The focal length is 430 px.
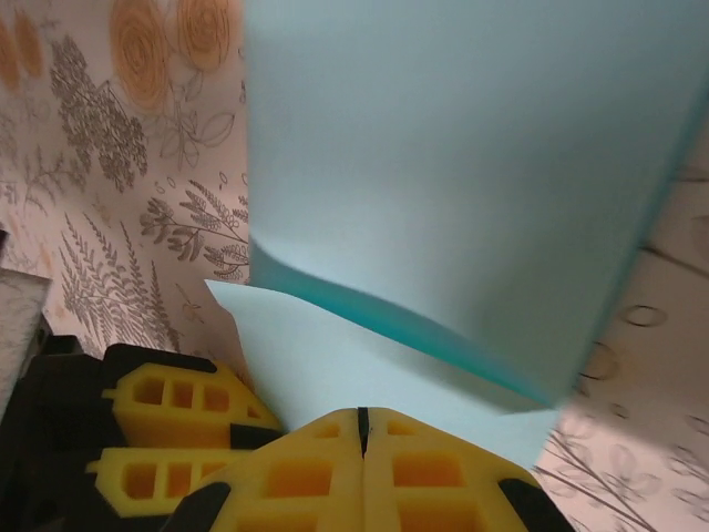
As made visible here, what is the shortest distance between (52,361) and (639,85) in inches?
6.77

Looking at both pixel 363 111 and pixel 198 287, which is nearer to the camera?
pixel 363 111

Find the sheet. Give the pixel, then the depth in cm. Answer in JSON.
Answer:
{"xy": [443, 144], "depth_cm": 9.4}

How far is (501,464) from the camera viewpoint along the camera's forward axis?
0.07 meters

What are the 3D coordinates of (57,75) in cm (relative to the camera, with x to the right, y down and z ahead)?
(-14.2, -9.0, 20.2)

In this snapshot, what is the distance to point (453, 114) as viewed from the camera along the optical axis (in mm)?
91

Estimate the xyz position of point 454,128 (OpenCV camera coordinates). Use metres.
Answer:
(0.021, -0.029, 0.091)

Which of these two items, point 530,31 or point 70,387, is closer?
point 530,31

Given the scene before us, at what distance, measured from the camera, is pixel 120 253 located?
0.717ft

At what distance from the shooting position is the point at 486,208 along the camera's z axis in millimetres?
92

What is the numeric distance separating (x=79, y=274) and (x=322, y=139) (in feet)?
0.74

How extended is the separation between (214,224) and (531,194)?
0.371 ft

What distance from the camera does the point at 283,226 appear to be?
0.13 m

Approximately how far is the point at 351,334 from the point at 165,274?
0.11m

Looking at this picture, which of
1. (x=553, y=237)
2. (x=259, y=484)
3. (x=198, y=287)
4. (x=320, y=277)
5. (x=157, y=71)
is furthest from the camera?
(x=198, y=287)

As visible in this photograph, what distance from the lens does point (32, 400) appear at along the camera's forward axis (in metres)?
0.13

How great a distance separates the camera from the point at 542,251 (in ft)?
0.28

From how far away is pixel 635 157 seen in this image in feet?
0.24
